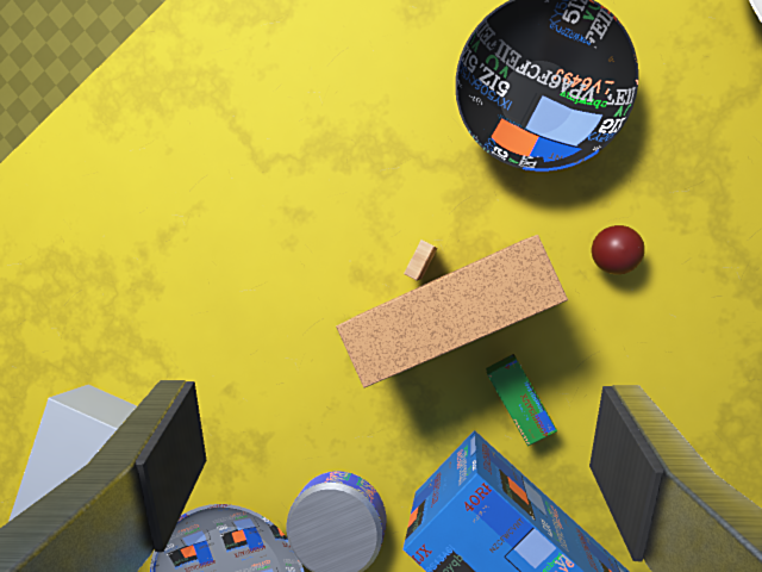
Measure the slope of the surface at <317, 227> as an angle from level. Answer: Around 0 degrees
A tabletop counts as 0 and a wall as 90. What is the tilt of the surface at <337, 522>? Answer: Around 0 degrees
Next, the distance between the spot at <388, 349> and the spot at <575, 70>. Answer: Around 27.8 centimetres
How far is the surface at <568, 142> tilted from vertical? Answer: Around 47 degrees
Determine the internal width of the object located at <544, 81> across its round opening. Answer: Around 13.2 centimetres
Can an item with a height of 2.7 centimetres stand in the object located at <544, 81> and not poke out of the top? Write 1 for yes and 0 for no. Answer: 1
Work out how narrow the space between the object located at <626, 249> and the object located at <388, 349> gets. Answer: Around 4.2 centimetres
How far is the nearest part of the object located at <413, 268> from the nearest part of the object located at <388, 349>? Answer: Around 0.6 centimetres
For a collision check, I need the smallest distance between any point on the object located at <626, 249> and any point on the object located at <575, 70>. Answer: Around 5.9 centimetres
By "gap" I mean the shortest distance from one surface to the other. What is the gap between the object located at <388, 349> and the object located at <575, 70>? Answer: Around 5.1 centimetres
